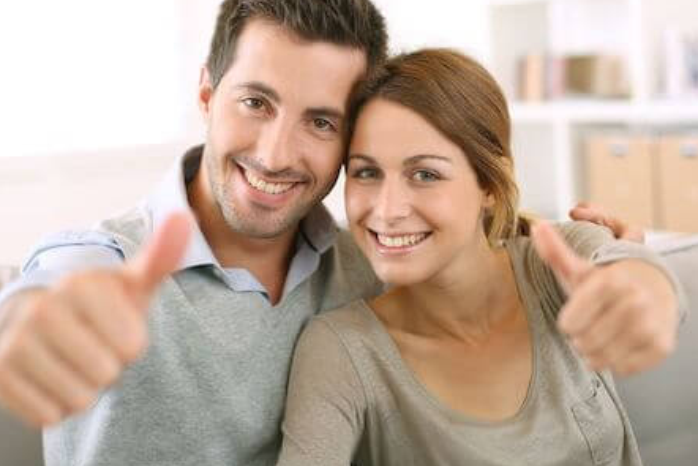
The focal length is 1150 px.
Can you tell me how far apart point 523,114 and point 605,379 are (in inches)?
137

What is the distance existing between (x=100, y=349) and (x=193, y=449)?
1.97 ft

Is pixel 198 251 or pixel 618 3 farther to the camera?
pixel 618 3

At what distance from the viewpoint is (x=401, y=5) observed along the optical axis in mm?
5574

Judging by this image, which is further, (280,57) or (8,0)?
(8,0)

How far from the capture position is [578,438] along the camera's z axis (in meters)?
1.43

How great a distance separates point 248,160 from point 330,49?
0.18 metres

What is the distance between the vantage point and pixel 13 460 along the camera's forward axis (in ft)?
5.01

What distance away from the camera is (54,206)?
15.2 ft

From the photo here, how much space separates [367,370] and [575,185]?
11.5ft

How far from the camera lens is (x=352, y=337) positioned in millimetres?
1453

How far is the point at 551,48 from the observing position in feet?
17.0

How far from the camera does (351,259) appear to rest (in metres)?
1.63

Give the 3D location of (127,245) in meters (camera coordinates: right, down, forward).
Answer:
(-0.27, 0.02, 1.40)

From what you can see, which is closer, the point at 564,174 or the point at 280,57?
the point at 280,57

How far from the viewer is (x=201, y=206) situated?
1.59 meters

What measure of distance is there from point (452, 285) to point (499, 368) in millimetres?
128

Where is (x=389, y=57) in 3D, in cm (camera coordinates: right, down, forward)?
(6, -25, 162)

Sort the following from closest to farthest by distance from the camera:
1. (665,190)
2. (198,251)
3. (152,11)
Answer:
(198,251) → (665,190) → (152,11)

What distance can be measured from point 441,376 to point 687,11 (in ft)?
11.0

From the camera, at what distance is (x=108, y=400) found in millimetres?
1369

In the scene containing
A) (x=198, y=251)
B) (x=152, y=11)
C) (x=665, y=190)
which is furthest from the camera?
(x=152, y=11)

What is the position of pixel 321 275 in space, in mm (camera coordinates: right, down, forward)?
(-38, 59, 1589)
